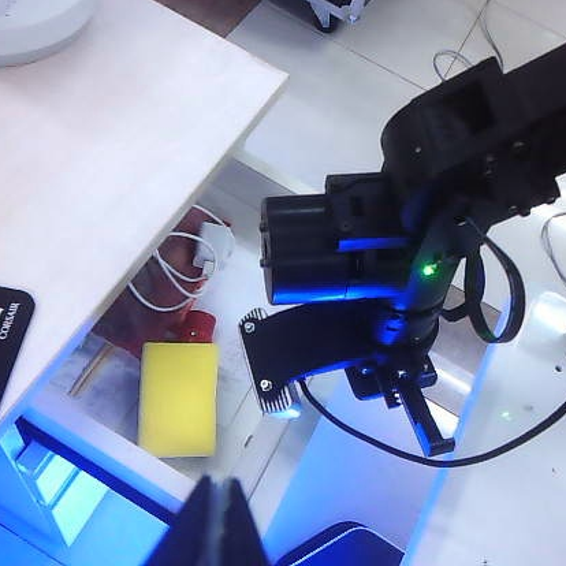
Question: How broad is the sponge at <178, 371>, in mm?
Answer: 68 mm

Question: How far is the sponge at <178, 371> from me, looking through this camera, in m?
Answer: 0.579 m

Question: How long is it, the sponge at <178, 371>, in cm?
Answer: 10.0 cm

